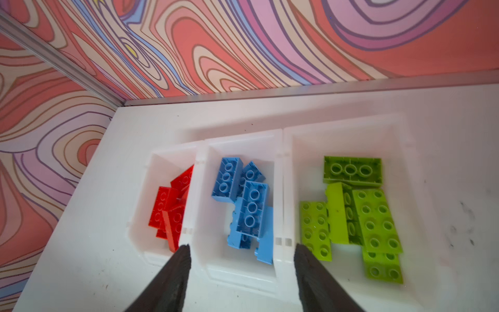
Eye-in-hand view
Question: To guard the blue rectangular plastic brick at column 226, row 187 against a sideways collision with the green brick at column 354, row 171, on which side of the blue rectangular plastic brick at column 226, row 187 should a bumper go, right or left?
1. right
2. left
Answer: 1

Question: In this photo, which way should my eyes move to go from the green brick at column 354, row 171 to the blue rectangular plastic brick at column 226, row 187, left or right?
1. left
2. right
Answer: 1

